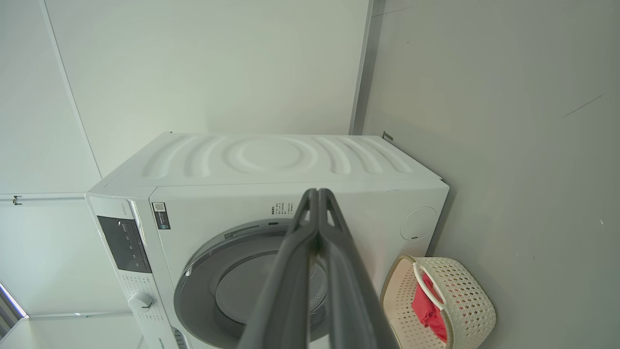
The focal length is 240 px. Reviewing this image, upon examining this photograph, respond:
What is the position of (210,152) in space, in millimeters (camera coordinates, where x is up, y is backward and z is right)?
(123, -684, -282)

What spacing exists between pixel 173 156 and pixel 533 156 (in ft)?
2.664

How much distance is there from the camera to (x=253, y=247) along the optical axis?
0.526 m

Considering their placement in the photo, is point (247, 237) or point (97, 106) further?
point (97, 106)

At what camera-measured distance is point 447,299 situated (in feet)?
1.362

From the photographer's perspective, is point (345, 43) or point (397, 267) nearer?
point (397, 267)

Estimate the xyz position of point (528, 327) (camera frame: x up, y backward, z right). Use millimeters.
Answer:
(-235, -400, 392)

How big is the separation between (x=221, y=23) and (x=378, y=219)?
85.8cm

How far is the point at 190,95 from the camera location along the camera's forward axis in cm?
91.5

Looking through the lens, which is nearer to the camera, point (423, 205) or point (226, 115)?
point (423, 205)

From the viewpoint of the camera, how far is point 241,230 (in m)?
0.521

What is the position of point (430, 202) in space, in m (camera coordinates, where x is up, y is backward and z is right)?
(-0.018, -0.565, 0.295)

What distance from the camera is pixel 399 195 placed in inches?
21.22

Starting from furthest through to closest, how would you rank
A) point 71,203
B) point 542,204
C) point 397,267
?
point 71,203 → point 397,267 → point 542,204

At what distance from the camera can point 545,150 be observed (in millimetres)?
385

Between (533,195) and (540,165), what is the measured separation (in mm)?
54

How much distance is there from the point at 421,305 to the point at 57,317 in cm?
189.5

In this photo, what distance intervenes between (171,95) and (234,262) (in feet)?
2.426

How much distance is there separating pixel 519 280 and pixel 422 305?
0.732 feet

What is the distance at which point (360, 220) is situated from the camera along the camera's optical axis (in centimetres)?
55.1

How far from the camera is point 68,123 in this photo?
88.2 cm

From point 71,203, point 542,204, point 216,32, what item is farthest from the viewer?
point 71,203

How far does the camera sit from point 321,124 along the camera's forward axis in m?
1.038
